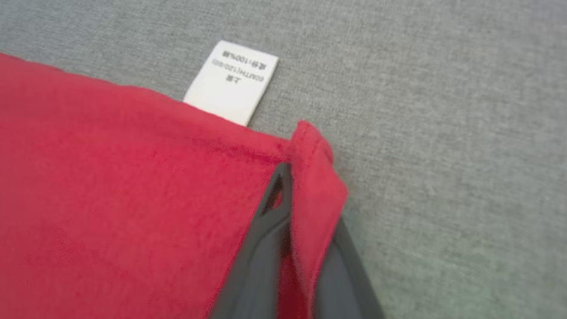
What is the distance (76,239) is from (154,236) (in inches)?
1.07

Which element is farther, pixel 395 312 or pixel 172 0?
pixel 172 0

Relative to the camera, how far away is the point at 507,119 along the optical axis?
3.74 inches

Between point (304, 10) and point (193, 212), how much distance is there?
94 mm

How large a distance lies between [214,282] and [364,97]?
0.080 m

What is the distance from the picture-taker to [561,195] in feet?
0.278

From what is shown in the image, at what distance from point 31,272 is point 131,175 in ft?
0.143

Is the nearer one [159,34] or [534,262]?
[534,262]

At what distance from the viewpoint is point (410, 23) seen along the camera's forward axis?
0.376ft

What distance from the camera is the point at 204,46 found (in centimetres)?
12.4

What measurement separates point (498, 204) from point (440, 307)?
3.6cm

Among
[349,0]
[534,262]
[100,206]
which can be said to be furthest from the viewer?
[349,0]

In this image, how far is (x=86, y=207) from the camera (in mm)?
103

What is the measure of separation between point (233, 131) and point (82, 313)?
0.239 ft

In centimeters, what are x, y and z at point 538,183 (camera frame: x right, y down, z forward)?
(8.1, 0.8, 8.7)

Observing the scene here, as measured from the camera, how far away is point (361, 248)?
0.089m

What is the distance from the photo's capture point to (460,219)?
3.43 inches

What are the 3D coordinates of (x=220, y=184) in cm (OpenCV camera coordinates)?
(-2.1, 0.8, 9.9)

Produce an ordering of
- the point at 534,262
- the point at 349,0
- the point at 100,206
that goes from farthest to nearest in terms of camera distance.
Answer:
the point at 349,0 → the point at 100,206 → the point at 534,262

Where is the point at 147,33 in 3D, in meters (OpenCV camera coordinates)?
(-0.061, -0.056, 0.131)

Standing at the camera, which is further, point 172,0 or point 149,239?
point 172,0

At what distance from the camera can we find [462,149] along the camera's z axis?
9.4cm

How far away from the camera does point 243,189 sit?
0.320 ft
